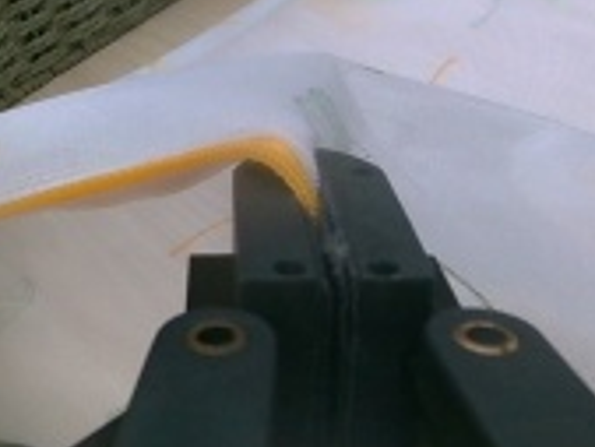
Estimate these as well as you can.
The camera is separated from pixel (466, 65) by 14 inches.
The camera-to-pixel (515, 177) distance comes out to 12 inches.
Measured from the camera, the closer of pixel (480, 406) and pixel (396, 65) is pixel (480, 406).
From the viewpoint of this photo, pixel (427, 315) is 3 inches away.
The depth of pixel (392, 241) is 3 inches.
